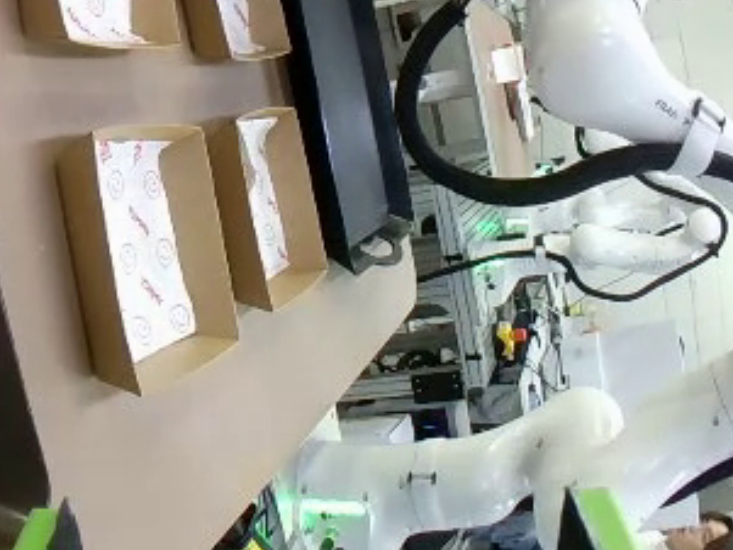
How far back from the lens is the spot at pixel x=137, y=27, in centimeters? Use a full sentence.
The camera sees the spot at pixel x=137, y=27 at a depth of 54.6 centimetres.
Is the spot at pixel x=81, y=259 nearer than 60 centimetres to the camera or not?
Yes
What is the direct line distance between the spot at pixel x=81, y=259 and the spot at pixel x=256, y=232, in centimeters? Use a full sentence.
The distance separating the spot at pixel x=81, y=259 and the spot at pixel x=256, y=232 is roughly 19.3 centimetres.
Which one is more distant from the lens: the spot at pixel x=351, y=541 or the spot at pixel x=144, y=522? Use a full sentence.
When the spot at pixel x=351, y=541 and the spot at pixel x=144, y=522 are compared by camera distance, the farther is the spot at pixel x=351, y=541.
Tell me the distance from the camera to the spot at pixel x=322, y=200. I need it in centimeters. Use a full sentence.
The estimated depth of the spot at pixel x=322, y=200 from the camera is 82.9 centimetres.
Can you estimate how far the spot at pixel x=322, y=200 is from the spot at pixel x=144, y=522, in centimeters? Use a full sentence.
The vector from the spot at pixel x=144, y=522 to the spot at pixel x=322, y=200 has a length of 41.5 centimetres.
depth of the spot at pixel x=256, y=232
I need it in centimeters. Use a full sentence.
Measured from the camera, the spot at pixel x=256, y=232 is 63.0 centimetres away.
